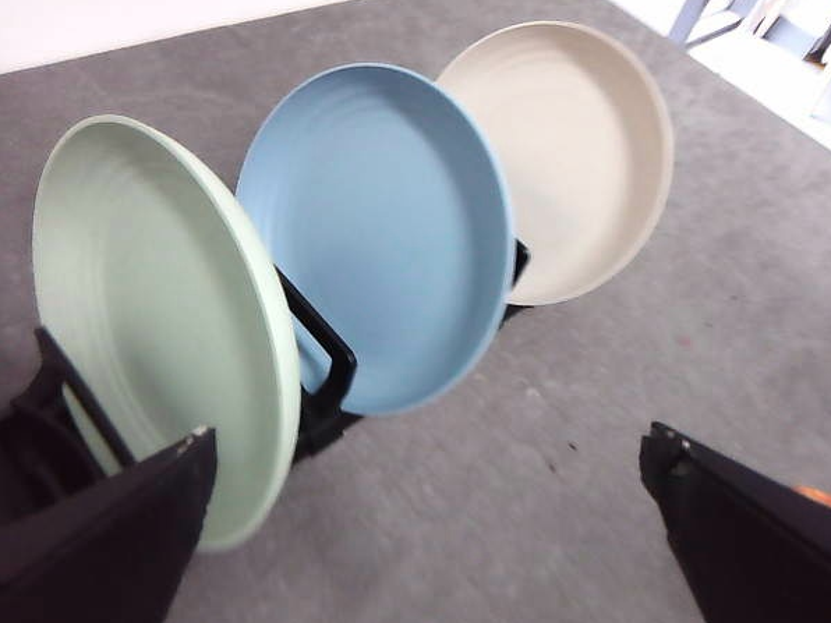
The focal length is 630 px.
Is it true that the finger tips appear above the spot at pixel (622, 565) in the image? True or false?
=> True.
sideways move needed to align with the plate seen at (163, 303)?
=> Looks like 5.5in to the left.
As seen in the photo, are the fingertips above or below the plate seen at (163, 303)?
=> In the photo, the fingertips are below the plate seen at (163, 303).
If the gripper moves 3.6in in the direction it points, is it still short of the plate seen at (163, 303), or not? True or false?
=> True
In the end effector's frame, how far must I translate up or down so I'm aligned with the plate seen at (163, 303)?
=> Shift 1.4in down.
